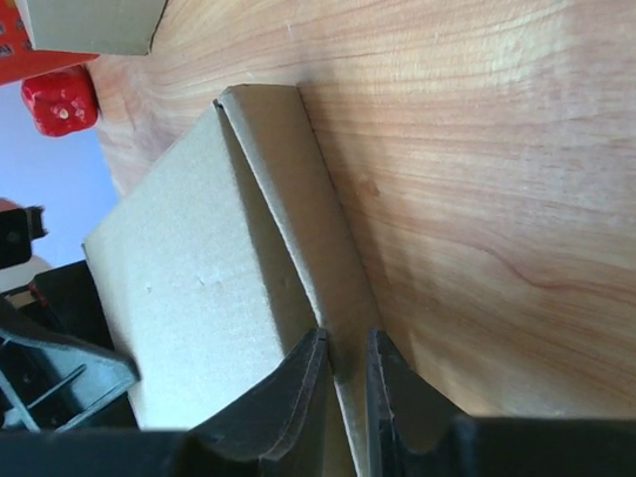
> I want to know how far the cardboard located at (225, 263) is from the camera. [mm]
172 millimeters
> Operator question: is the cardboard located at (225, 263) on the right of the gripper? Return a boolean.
False
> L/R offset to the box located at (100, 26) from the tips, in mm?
Left by 123 millimeters
